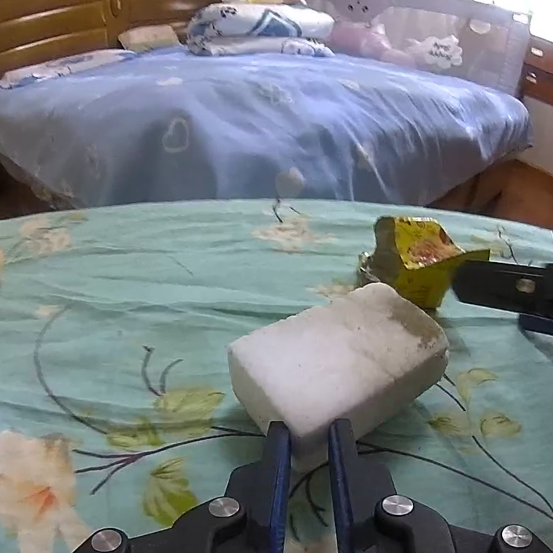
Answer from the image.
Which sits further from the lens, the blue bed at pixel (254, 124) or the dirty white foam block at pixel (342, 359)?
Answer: blue bed
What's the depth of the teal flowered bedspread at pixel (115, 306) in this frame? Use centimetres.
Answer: 21.8
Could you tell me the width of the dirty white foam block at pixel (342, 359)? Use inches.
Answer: 2.1
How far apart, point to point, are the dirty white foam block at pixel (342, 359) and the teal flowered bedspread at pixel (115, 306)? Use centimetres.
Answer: 14.9
